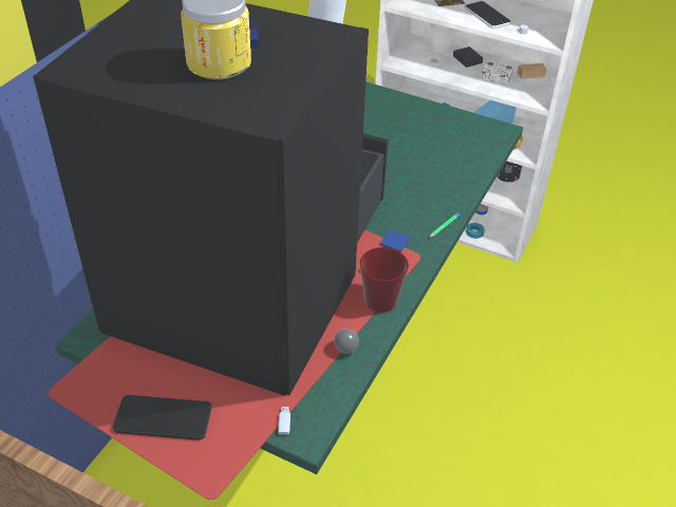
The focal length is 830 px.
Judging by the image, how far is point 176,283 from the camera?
1.297 meters

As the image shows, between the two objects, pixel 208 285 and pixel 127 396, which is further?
pixel 127 396

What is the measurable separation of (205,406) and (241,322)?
165 mm

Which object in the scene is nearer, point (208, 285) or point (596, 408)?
point (208, 285)

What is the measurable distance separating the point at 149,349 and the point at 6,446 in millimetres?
618

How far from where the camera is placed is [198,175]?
1124 mm

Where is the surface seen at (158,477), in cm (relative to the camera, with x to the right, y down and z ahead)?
(-48.4, 60.7, 225.2)

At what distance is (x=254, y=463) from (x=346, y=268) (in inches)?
38.57

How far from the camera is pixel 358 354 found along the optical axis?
1457mm

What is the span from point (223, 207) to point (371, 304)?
46.2cm

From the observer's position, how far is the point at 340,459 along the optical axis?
2.306 m

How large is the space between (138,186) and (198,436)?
411 mm

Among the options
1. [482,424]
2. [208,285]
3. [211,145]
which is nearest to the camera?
[211,145]

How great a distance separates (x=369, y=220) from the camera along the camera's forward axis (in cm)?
168.3

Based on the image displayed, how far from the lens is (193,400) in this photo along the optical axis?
53.68 inches

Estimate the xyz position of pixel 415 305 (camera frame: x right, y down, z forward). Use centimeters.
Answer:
(14.5, 9.8, 155.5)

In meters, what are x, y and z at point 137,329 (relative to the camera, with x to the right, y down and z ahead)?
(-0.342, 0.129, 1.422)

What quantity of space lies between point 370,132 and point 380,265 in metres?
0.510

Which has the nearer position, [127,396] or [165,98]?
[165,98]

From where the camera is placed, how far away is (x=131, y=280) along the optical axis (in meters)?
1.337

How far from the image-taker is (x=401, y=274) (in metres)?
1.515

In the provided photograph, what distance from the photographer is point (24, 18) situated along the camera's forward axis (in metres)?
2.605

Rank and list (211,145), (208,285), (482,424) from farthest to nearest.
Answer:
(482,424), (208,285), (211,145)
